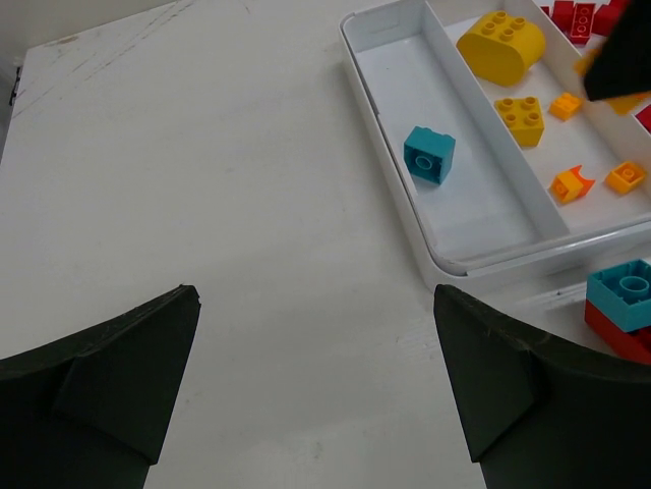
**Question:** Nudging the large rounded yellow brick near <502, 45> so it sits nearer the image's vertical centre line means moving it which way, left or right?
**Answer:** Left

**Question:** Is the smaller yellow brick near <566, 106> closer to the image's left edge than to its right edge?
**Answer:** No

**Question:** To remove the large rounded yellow brick near <502, 45> from the shot by discarding one half, left or right, which half goes?
**Answer:** Right

